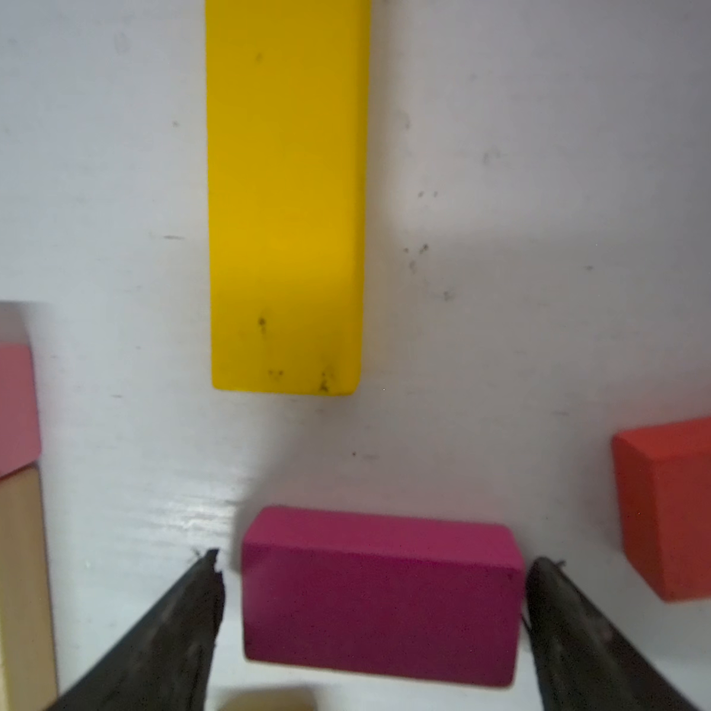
[request] Tell me how to nudge the arm so it's aiming right at the yellow block at (287,50). (Unit: centimeters) Reply in plain English.
[reply] The gripper is lined up with the yellow block at (287,50) once it moves 2 cm left and 10 cm up.
[request] What is the projected distance from the fingertips to the yellow block at (287,50) along the approach direction (centimeters)? Reply in plain English.
[reply] Only counting the approach direction, the yellow block at (287,50) is forward of the fingertip plane by 3 cm.
[request] Give the depth of the magenta block at (394,596) relative to the camera. (Unit: centimeters) Reply in plain English.
[reply] The z-distance from the camera to the magenta block at (394,596) is 8 cm.
